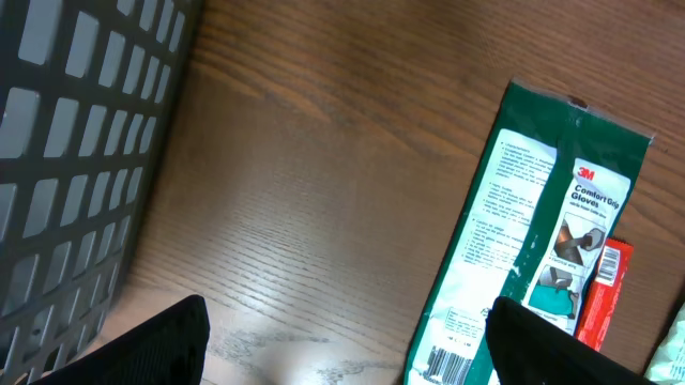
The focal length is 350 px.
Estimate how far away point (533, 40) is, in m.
0.292
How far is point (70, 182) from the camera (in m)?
0.165
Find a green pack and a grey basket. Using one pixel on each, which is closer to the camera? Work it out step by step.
Green pack: at (560, 165), depth ≈ 29.1 cm
Grey basket: at (93, 52), depth ≈ 15.2 cm
Compare the depths: 15.2 < 29.1
Closer to the camera: grey basket
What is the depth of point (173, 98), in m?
0.284
